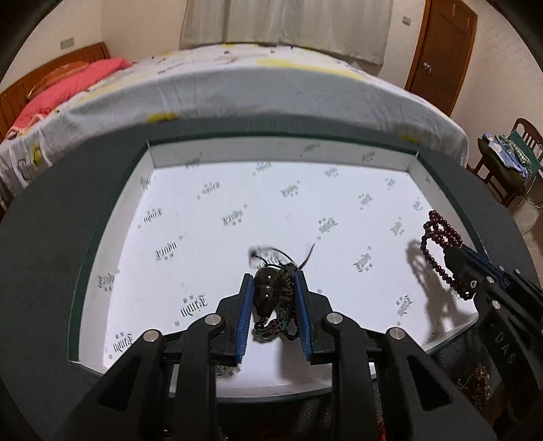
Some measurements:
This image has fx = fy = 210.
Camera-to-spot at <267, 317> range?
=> about 11 centimeters
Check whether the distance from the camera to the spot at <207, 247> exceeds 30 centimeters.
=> no
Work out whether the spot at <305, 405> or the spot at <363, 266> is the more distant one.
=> the spot at <363, 266>
